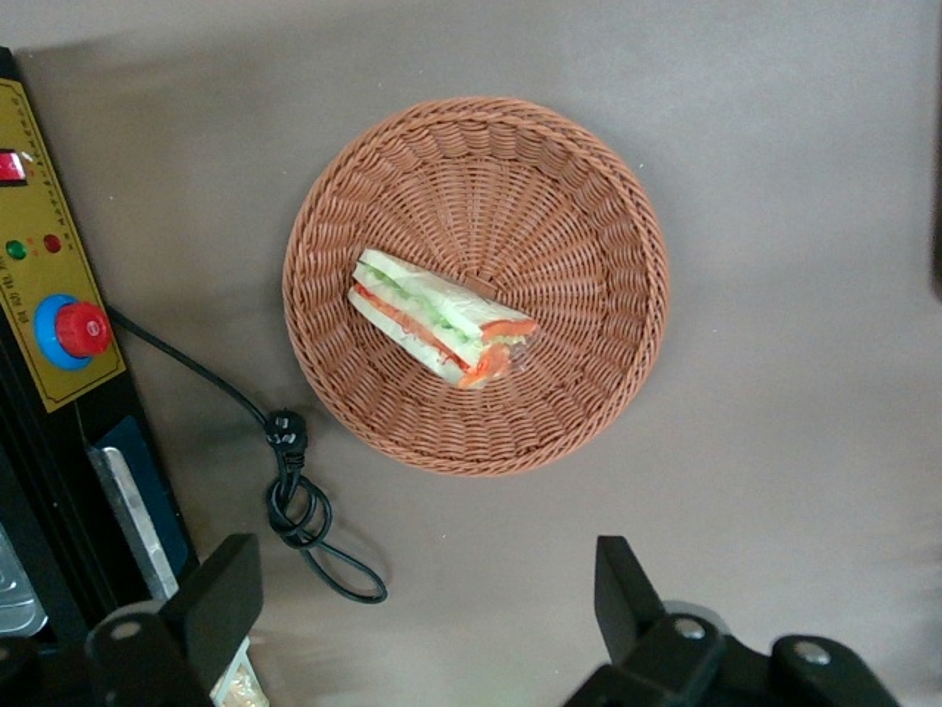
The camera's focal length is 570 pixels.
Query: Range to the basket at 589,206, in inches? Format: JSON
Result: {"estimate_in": 17.4}
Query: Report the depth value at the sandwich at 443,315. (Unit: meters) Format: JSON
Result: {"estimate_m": 0.392}
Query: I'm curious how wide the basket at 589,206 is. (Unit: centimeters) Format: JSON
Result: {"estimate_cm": 29.2}
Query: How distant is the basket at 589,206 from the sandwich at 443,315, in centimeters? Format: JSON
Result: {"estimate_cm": 15.1}
